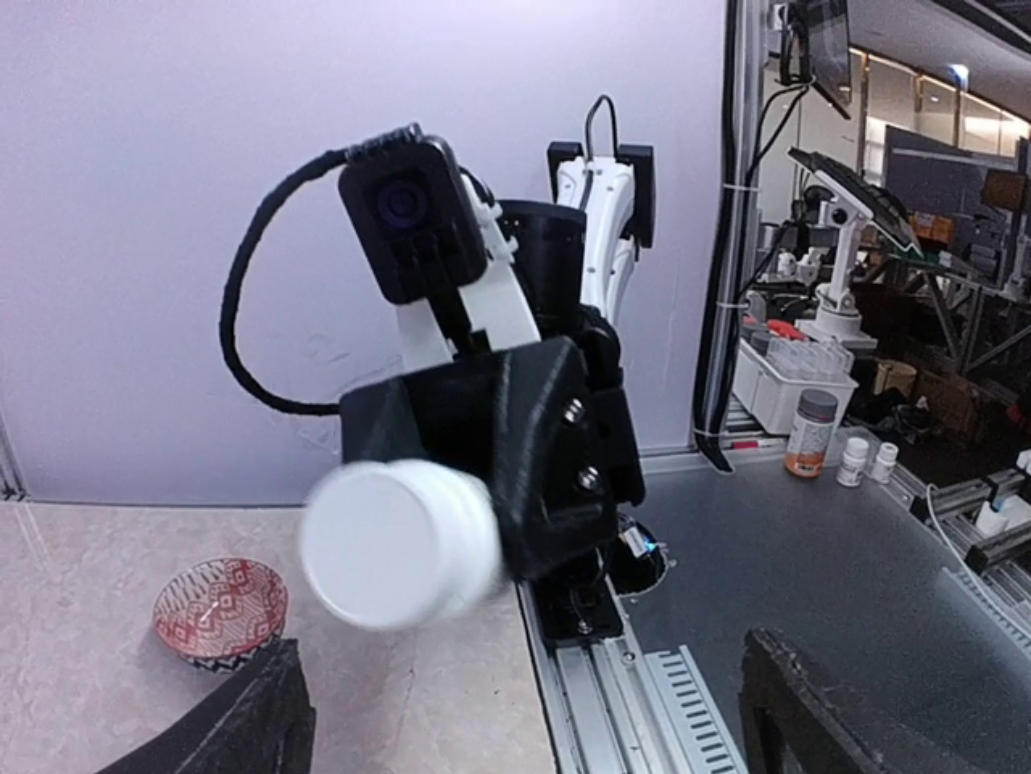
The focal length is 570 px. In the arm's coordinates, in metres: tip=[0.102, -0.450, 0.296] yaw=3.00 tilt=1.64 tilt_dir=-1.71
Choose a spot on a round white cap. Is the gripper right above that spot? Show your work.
Round white cap: pixel (398, 536)
Where the gripper would land: below the picture
Offset right in the picture ~ -0.020 m
Offset up in the picture ~ 0.005 m
Picture right, in the arm's axes = (cos(yaw), sin(yaw)) = (cos(3.00), sin(3.00)) = (-0.990, 0.141)
Picture up, in the arm's axes = (-sin(yaw), cos(yaw)) = (-0.141, -0.990)
Move = offset right * picture right + offset up * picture up = -0.020 * (-0.990, 0.141) + 0.005 * (-0.141, -0.990) = (0.019, -0.008) m
New position = tip + move = (0.102, -0.450) + (0.019, -0.008) = (0.121, -0.458) m
Distance to move = sqrt(0.019**2 + (-0.008)**2) = 0.021 m
Lined up (within 0.02 m)? 0.021 >= 0.02, so no
